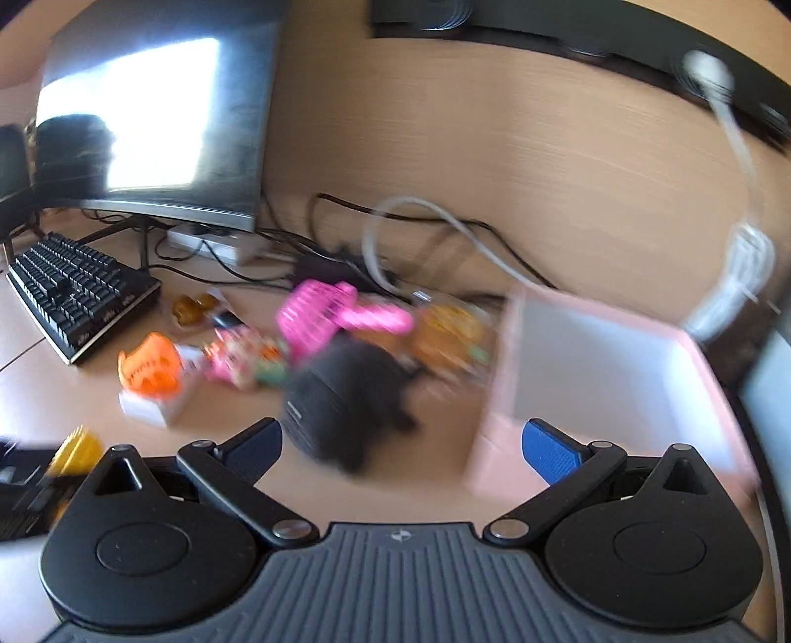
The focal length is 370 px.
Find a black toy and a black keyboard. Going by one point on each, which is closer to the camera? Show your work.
Black toy: pixel (341, 400), depth: about 19.0 cm
Black keyboard: pixel (86, 296), depth: about 28.7 cm
Comparison: 19.0 < 28.7
Closer to the camera: black toy
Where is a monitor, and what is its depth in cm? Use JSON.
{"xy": [154, 94], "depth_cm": 31.2}
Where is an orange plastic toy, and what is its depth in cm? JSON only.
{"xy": [149, 371], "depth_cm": 22.8}
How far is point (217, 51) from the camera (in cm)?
26.6
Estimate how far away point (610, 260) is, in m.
0.344
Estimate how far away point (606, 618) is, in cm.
3.3
